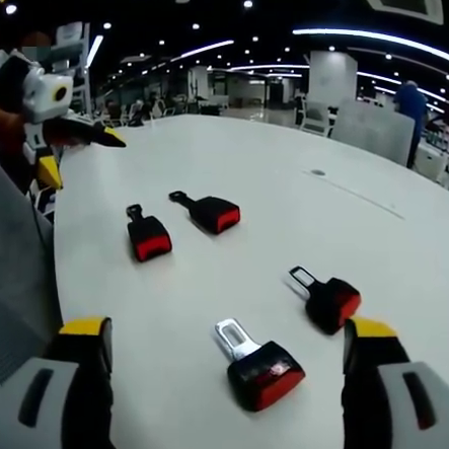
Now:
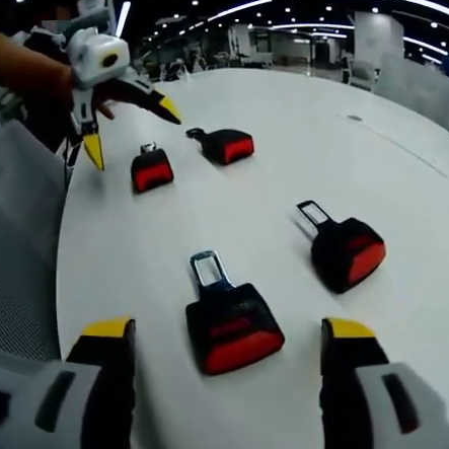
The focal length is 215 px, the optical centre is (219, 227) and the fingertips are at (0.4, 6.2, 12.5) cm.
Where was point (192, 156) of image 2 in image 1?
[181, 223]
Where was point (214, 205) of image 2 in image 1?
[216, 274]
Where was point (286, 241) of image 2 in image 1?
[284, 302]
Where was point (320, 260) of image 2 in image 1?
[314, 315]
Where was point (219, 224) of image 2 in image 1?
[226, 292]
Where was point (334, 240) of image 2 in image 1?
[323, 298]
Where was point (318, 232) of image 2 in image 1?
[309, 293]
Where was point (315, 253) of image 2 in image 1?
[309, 310]
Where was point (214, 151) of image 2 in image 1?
[204, 220]
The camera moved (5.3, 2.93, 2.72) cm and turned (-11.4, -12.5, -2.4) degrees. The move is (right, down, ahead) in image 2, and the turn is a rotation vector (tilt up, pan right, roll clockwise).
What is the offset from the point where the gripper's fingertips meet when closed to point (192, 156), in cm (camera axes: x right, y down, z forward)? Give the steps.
In image 1: (181, 223)
Lens distortion: small
With the camera's turn undone = (181, 223) rotated by (11.4, 12.5, 2.4) degrees = (229, 179)
Parallax in x = 229 - 192 = 37 px
Pixels from centre = 229 - 219 = 10 px
Depth = (focal length * move right - pixels from centre * move ahead) / parallax = (215 * 5.3 - 10 * 2.72) / 37 = (1139.5 - 27.2) / 37 = 1112.3 / 37 = 30.1 cm
Right of the camera: about -3.9 cm
Down from the camera: about -10.3 cm
Offset = (right, down, depth) - fingertips = (-3.9, -10.3, 30.1) - (0.4, 6.2, 12.5) = (-4.3, -16.5, 17.6) cm
Is that point where the fingertips would close? no
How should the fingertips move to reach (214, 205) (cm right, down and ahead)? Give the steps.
In image 1: (216, 274)
Lens distortion: small
With the camera's turn undone = (216, 274) rotated by (11.4, 12.5, 2.4) degrees = (262, 232)
Parallax in x = 262 - 214 = 48 px
Pixels from centre = 262 - 219 = 43 px
Depth = (focal length * move right - pixels from centre * move ahead) / parallax = (215 * 5.3 - 43 * 2.72) / 48 = (1139.5 - 116.96) / 48 = 1022.54 / 48 = 21.3 cm
Right of the camera = (x - centre x) * depth / focal length = (214 - 219) * 21.3 / 215 = -0.5 cm
Down from the camera = (y - centre y) * depth / focal length = (205 - 227) * 21.3 / 215 = -2.2 cm
Offset = (right, down, depth) - fingertips = (-0.5, -2.2, 21.3) - (0.4, 6.2, 12.5) = (-0.9, -8.4, 8.8) cm
Is that point where the fingertips would close? no
